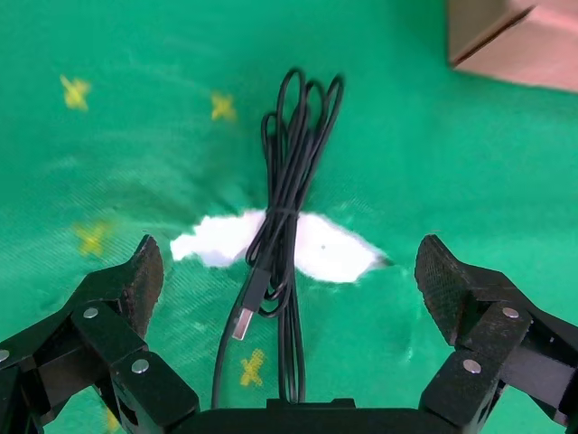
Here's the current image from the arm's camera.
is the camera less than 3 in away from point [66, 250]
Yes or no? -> no
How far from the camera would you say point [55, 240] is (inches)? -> 5.6
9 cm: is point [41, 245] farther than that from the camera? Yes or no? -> yes
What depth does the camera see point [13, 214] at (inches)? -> 5.4
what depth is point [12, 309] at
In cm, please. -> 13.6
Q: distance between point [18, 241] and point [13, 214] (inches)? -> 0.4
